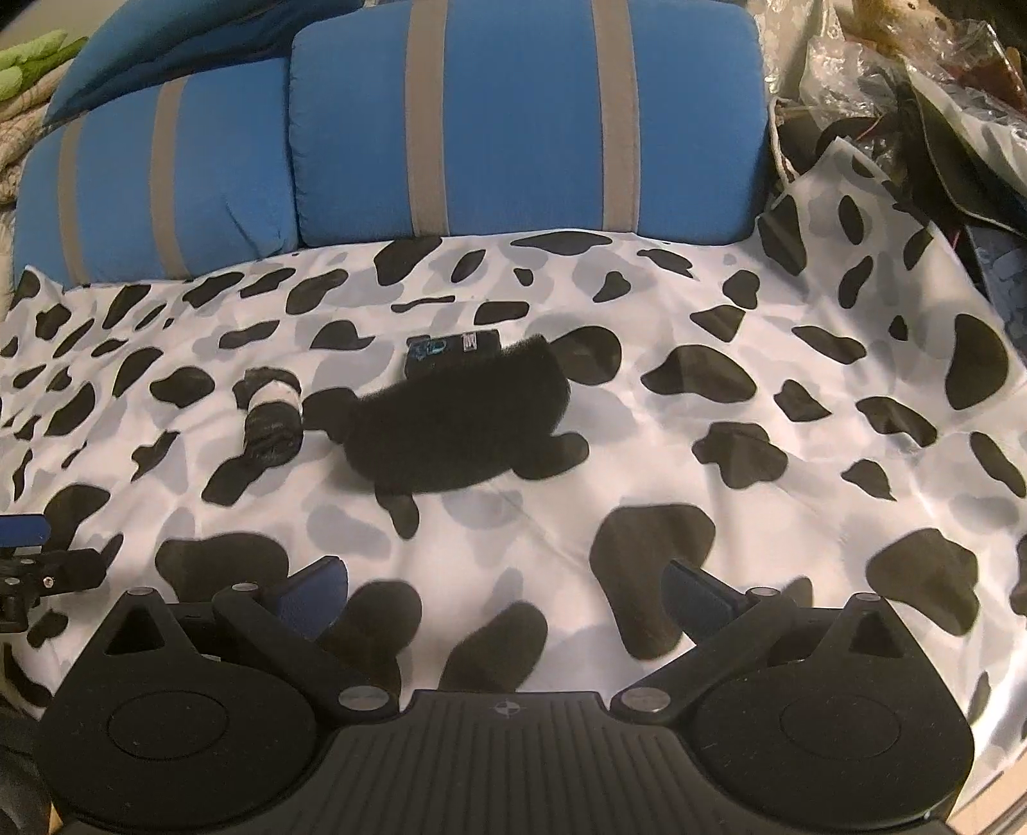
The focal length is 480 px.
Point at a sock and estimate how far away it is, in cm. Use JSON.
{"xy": [273, 417], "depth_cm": 30.1}
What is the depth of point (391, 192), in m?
0.496
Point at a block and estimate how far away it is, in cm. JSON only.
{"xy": [459, 430], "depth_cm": 26.6}
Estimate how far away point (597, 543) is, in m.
0.250
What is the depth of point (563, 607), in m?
0.232
